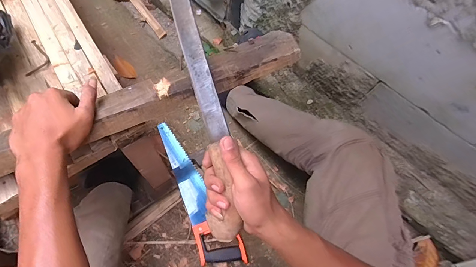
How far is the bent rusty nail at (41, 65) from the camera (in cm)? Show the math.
Edge pixels: (34, 40), (27, 77)
Physical size ≈ 6.6 cm
Size in the image = sqrt((34 - 27)^2 + (77 - 40)^2) = 38 px
Focal length ≈ 280 px
Distance from the camera = focal length * physical size / size in the image = 280 * 6.6 / 38 = 48.6 cm
